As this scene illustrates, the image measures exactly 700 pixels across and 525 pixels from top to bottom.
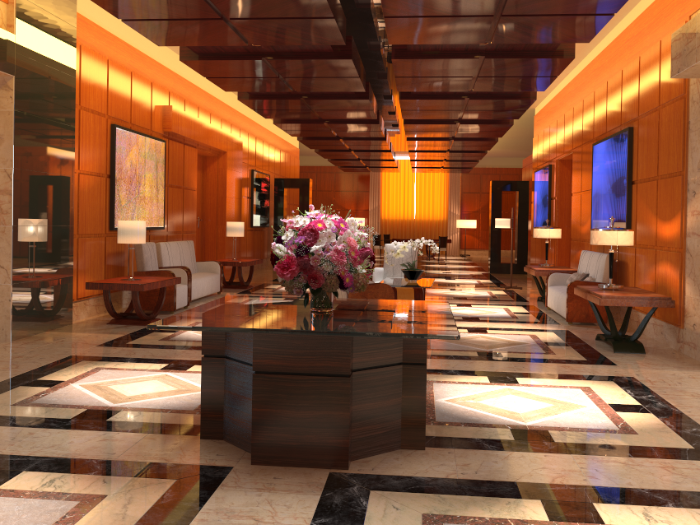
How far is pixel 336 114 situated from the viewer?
1335 cm

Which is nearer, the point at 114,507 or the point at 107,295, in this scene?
the point at 114,507

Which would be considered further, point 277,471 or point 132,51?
point 132,51

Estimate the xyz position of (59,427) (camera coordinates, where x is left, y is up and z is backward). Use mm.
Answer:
(1783, -1012, -4517)

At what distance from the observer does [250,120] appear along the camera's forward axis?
58.9 feet

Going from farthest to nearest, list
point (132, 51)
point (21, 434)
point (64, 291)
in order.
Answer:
point (132, 51) > point (64, 291) > point (21, 434)

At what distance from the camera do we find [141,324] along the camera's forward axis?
8.87m

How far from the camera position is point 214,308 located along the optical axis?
14.9 feet

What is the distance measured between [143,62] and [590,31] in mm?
6711

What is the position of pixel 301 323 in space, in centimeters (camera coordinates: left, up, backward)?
(26, -33, -391)

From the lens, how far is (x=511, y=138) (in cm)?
2405

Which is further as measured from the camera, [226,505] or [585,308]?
[585,308]

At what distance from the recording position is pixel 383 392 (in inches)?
162

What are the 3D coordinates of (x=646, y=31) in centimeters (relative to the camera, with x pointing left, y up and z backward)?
(-363, 283, -884)

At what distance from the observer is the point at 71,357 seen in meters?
6.76

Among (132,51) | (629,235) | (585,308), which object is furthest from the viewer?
(132,51)

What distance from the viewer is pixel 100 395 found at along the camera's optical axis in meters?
5.35

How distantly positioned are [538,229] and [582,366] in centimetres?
554

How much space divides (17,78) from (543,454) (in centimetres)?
633

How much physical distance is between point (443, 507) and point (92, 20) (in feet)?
26.9

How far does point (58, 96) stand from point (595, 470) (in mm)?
7069

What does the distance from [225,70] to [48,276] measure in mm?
3483

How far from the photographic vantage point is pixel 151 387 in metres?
5.64
